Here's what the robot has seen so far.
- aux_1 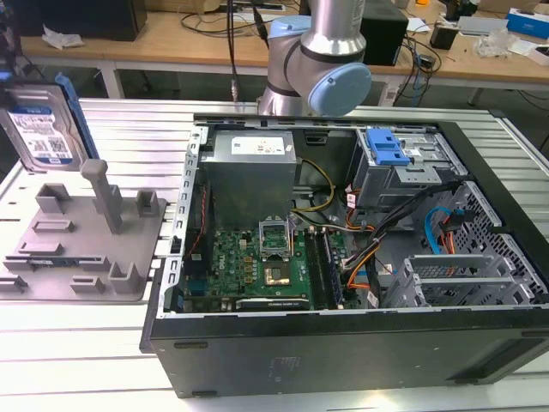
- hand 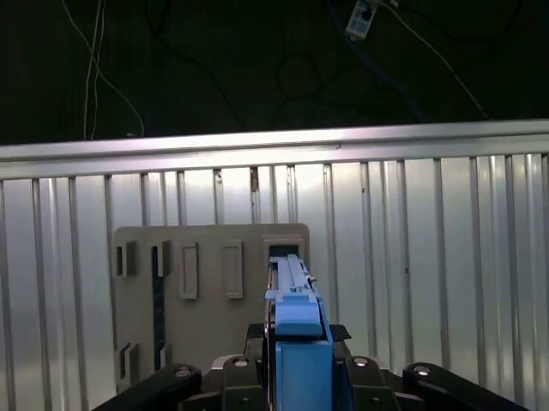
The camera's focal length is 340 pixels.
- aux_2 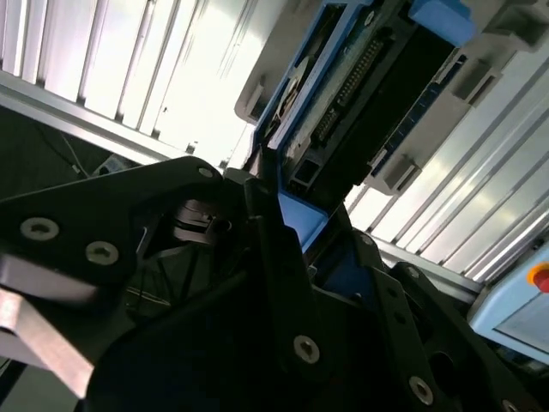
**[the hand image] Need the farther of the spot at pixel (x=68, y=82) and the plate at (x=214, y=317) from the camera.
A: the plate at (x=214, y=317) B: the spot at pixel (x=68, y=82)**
B

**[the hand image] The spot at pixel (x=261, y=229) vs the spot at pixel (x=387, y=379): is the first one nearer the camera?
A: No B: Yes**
A

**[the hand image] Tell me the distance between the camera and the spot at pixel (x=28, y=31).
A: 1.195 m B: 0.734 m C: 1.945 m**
A

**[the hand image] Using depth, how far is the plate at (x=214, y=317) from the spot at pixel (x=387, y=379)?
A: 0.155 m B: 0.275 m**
B

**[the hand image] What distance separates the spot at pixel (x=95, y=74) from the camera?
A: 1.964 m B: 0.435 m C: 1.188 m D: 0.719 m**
C

